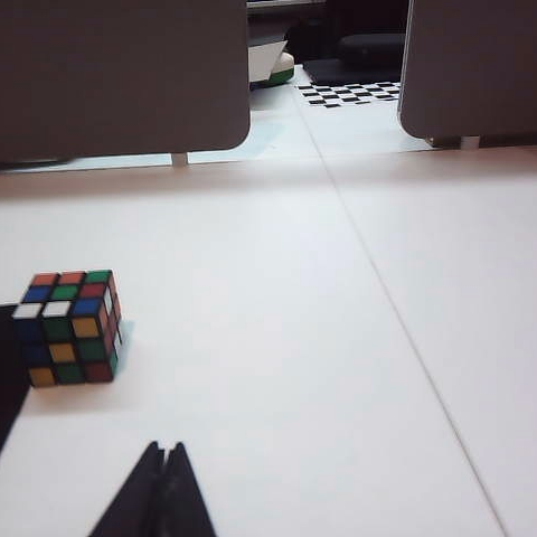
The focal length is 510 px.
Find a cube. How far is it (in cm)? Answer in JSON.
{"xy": [67, 313], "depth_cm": 32.5}
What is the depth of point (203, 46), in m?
0.624
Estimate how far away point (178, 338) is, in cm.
38.9
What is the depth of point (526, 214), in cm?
52.9
